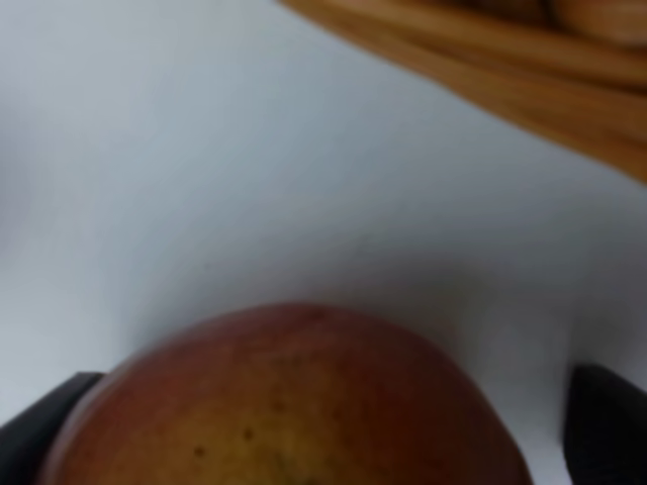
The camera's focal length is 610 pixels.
Operator: Guess how far point [40, 299] is from the lens. [millimeters] Number only.
Robot: 129
Operator: Depth reading at point [209, 132]? [millimeters] Number only.
Robot: 115
Operator: How far from the camera would you say point [420, 326] is? [millimeters] Number only.
Robot: 123
Operator: Could you estimate how far point [529, 231] is from the camera? [millimeters] Number only.
Robot: 116
Operator: depth from camera for point [186, 123]
[millimeters] Number only.
Robot: 115
